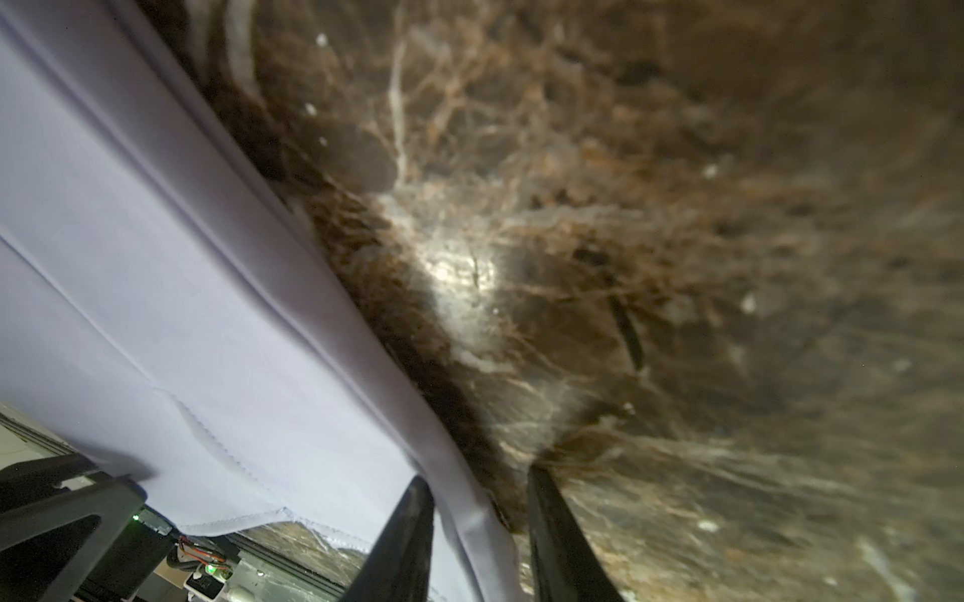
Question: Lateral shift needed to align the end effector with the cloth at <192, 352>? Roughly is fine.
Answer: Left: 3 in

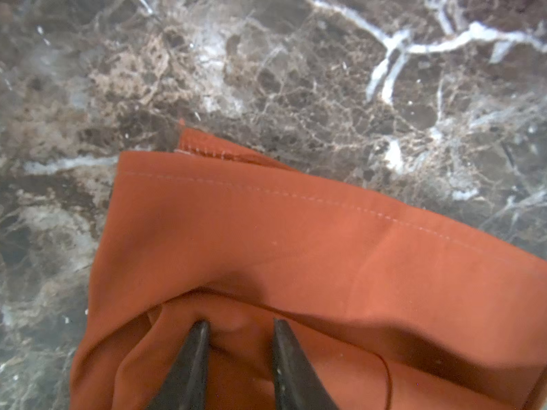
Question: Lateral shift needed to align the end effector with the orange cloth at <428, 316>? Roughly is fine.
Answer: Right: 3 in

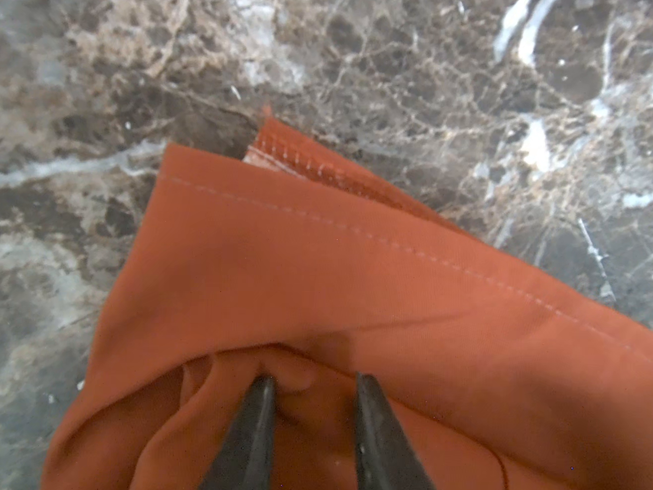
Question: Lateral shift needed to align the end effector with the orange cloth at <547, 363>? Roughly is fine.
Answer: Right: 3 in

